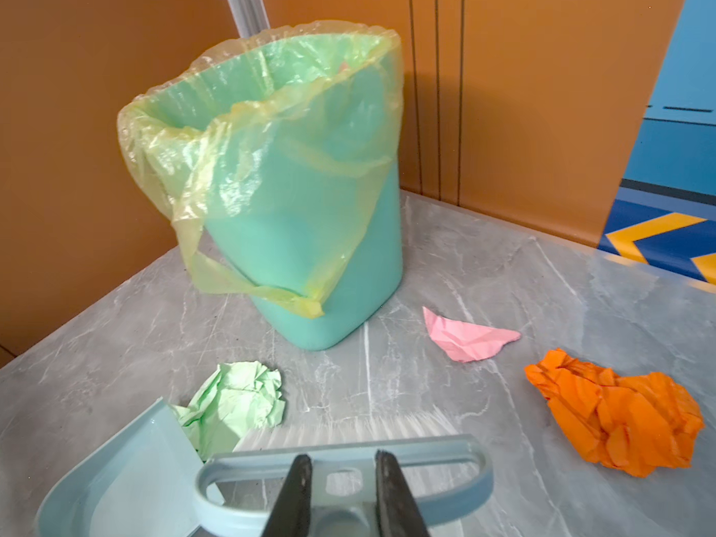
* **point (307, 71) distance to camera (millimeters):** 405
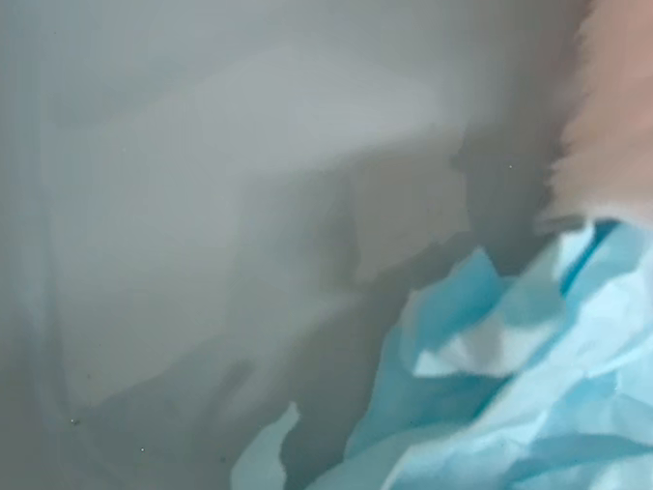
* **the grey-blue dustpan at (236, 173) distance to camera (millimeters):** 108
